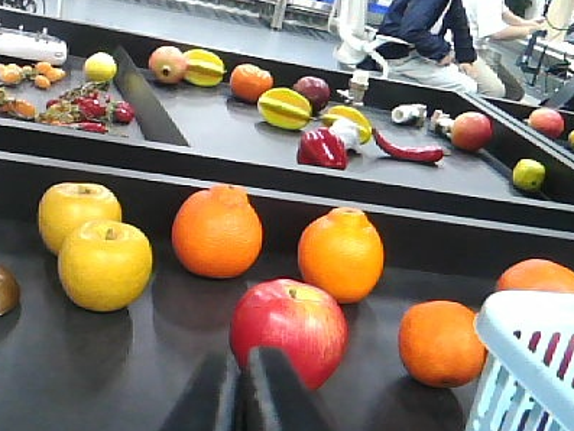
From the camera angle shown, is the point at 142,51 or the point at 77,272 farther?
the point at 142,51

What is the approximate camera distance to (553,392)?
1.318ft

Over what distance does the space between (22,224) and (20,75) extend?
538mm

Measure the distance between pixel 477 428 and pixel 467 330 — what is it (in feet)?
0.523

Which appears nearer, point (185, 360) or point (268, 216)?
point (185, 360)

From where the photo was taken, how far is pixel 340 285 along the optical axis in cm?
73.4

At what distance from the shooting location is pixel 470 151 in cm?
149.6

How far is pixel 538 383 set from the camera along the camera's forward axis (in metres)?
0.411

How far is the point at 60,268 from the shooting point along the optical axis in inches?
24.31

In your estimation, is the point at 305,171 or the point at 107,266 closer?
the point at 107,266

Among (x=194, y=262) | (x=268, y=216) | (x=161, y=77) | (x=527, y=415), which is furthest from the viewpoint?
(x=161, y=77)

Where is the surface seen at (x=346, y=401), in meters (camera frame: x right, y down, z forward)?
(0.049, 0.155, 0.599)

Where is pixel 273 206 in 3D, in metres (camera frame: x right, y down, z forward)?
(-0.015, -0.010, 0.809)

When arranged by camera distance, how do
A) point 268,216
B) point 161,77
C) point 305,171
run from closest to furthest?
point 268,216 < point 305,171 < point 161,77

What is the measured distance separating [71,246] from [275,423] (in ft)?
1.810

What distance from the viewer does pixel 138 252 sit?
0.627 meters

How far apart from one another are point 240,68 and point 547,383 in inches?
44.95

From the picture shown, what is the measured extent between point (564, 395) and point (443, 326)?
9.18 inches

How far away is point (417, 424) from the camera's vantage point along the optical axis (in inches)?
23.41

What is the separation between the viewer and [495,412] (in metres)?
0.459

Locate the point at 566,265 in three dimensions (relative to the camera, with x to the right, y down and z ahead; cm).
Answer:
(35.0, 6.3, 93.4)

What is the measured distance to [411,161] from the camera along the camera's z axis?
133.1 cm

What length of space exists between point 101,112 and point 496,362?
818 millimetres
